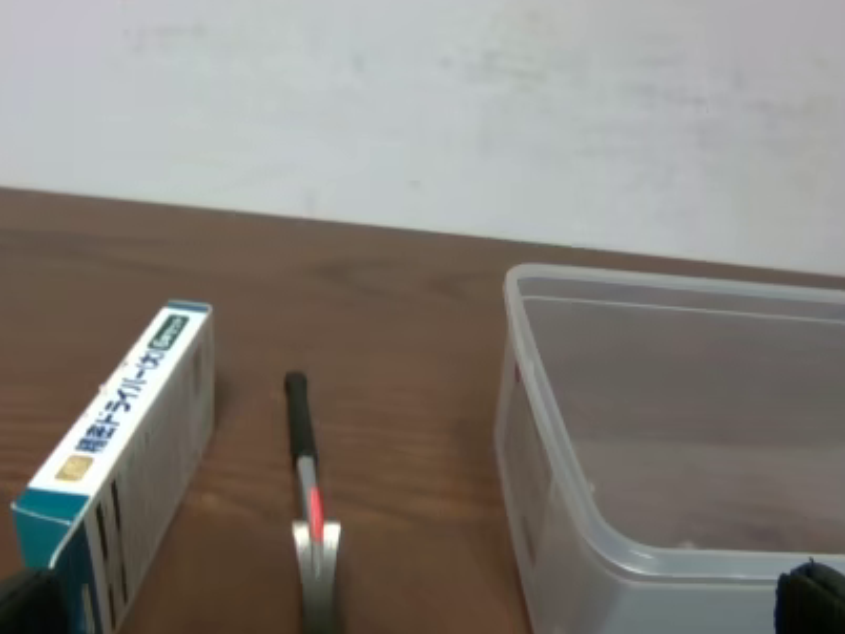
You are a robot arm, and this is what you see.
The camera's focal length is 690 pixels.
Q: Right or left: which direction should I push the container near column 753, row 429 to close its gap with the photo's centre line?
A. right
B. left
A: B.
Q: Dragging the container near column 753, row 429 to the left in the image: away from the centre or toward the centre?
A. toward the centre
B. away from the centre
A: A.
